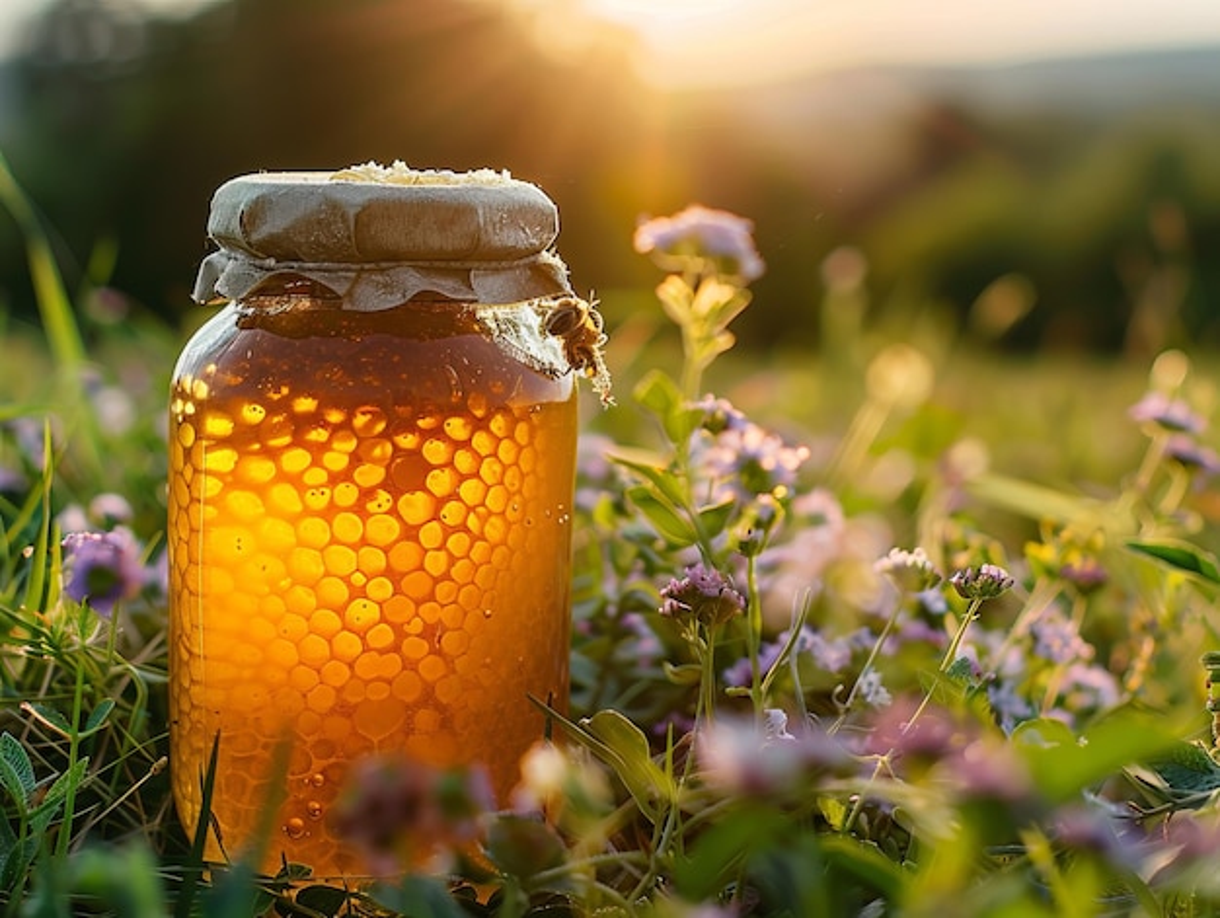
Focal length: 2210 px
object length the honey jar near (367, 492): 15 cm
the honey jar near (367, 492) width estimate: 8 cm
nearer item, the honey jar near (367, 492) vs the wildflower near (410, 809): the wildflower
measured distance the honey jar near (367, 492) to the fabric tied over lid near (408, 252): 5 cm
